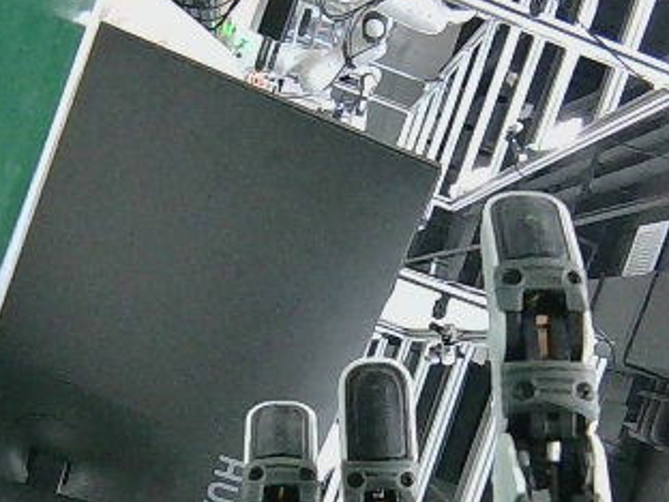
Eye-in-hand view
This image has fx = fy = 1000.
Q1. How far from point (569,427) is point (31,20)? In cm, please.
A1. Approx. 12.8 cm

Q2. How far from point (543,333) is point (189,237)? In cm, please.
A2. Approx. 38.0 cm

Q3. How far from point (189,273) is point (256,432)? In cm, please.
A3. Approx. 32.3 cm

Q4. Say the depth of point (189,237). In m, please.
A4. Approx. 0.563 m

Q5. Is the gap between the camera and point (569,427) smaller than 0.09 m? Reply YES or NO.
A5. NO

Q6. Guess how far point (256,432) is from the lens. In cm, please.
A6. Approx. 25.5 cm

